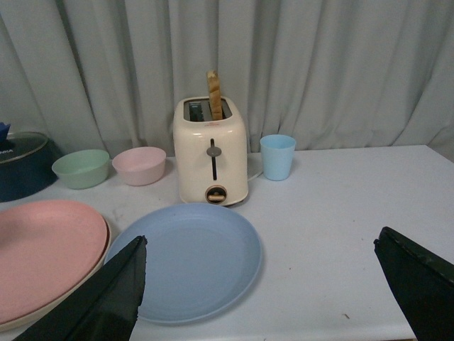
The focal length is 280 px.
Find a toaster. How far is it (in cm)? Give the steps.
Location: (210, 145)
Edge pixels: (175, 152), (246, 150)
Apparent size = sqrt((246 - 175)**2 + (152 - 150)**2) = 71 px
True size ~ 12.6 cm
Depth = focal length * true size / apparent size = 280 * 12.6 / 71 = 49.7 cm
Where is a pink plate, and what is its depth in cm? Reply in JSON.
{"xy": [54, 241], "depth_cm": 47.2}
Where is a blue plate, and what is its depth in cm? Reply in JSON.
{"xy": [203, 249], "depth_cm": 45.1}
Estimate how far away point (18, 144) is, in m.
0.61
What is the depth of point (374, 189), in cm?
59.9
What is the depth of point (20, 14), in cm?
52.0
